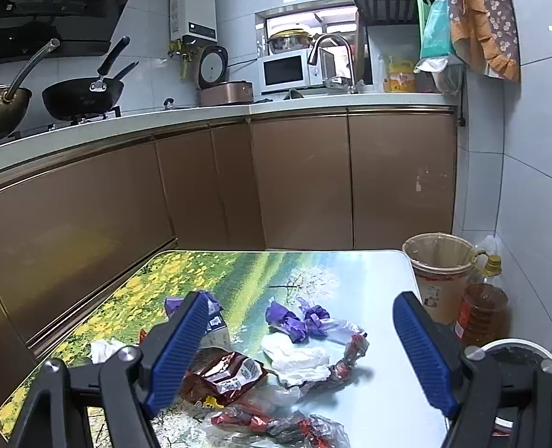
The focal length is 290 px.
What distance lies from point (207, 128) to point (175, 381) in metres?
1.020

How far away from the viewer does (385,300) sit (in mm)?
420

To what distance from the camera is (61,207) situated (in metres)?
0.504

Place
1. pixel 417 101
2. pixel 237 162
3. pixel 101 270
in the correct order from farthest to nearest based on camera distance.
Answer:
pixel 237 162
pixel 417 101
pixel 101 270

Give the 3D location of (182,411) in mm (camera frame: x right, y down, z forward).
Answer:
(-114, 217, 275)

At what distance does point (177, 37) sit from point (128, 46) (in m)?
0.343

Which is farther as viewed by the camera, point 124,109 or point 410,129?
point 124,109

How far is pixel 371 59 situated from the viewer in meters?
1.434

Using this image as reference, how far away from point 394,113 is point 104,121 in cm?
101.4

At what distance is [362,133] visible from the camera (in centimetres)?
111.3

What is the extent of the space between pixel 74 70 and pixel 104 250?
90.8 centimetres

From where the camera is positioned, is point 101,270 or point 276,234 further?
point 276,234

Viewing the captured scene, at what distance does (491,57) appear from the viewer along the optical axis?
23.15 inches

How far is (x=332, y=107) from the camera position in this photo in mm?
1116

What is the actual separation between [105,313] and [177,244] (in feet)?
1.405

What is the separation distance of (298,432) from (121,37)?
1.650 m

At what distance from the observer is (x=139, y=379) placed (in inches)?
2.75

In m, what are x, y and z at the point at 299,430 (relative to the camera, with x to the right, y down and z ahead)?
(0.018, 0.199, 0.228)

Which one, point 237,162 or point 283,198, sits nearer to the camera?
point 237,162

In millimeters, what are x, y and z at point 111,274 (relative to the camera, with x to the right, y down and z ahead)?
(-418, 127, 642)

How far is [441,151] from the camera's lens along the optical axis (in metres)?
1.011

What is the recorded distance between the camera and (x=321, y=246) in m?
1.383

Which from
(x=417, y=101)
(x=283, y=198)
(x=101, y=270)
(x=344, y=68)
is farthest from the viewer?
(x=344, y=68)
